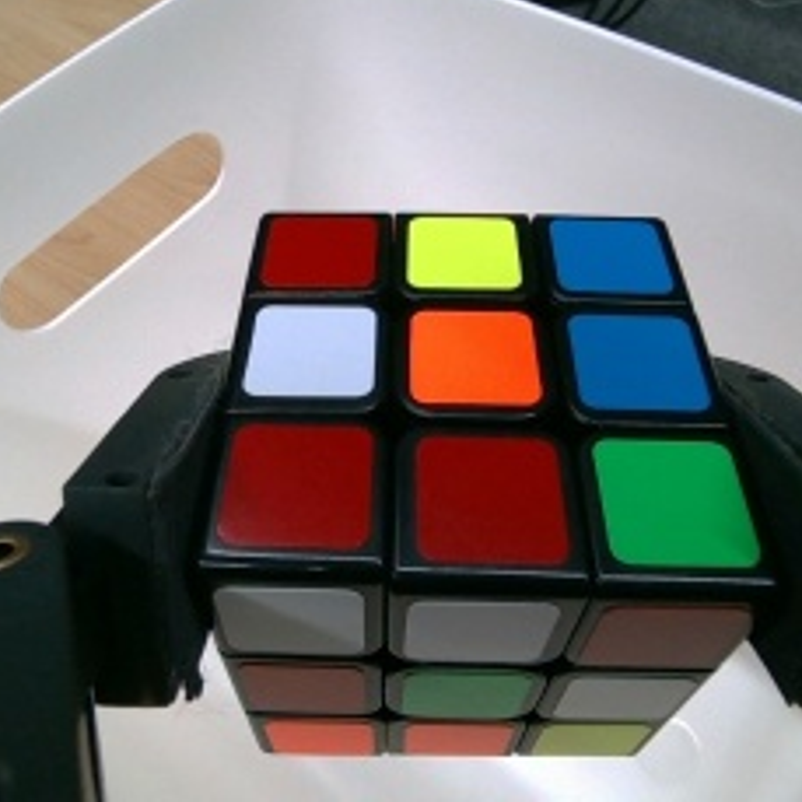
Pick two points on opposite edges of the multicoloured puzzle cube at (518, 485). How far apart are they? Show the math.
Physical size ≈ 5.6 cm
Opposite edges: (218, 485), (744, 485)
Apparent size = 744 - 218 = 526 px
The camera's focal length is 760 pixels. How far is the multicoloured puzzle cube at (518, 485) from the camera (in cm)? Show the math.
Distance from the camera = focal length × physical size / apparent size = 760 × 5.6 / 526 = 8.1 cm
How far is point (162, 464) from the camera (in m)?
0.072
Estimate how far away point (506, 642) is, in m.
0.082
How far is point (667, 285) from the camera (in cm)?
9.8
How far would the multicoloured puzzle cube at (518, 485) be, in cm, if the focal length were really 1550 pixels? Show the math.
Distance from the camera = focal length × physical size / apparent size = 1550 × 5.6 / 526 = 16.5 cm
